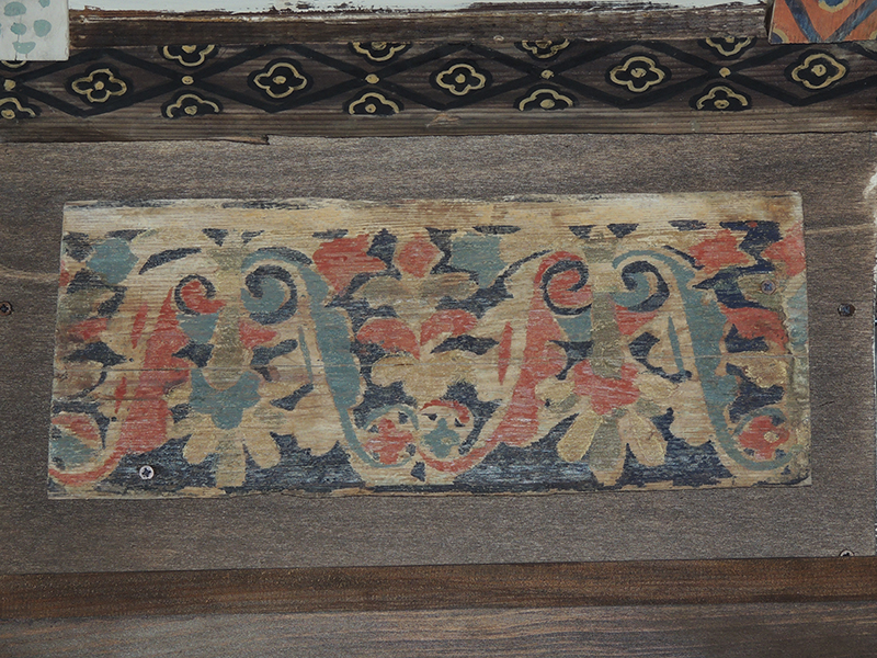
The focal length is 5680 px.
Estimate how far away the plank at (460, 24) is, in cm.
325.9
